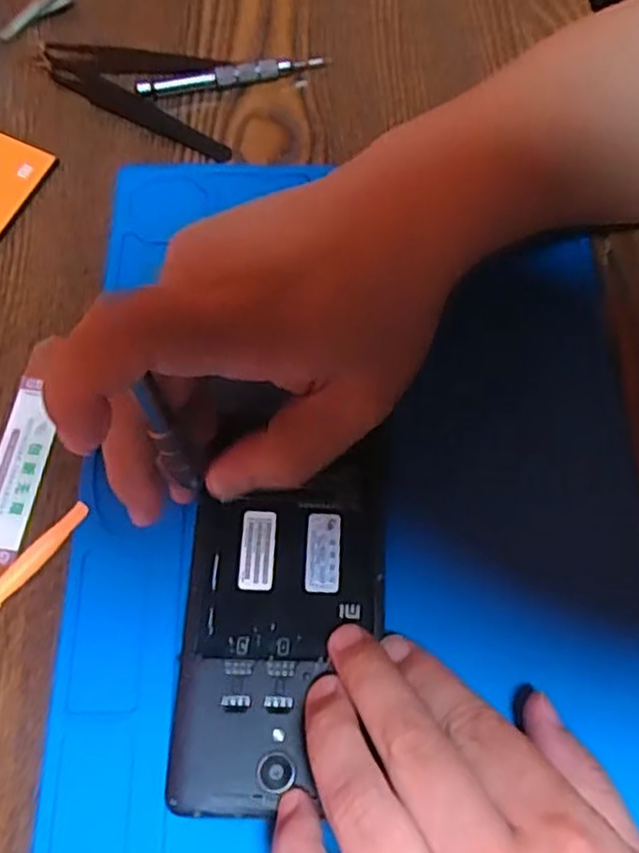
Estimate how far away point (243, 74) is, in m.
0.373
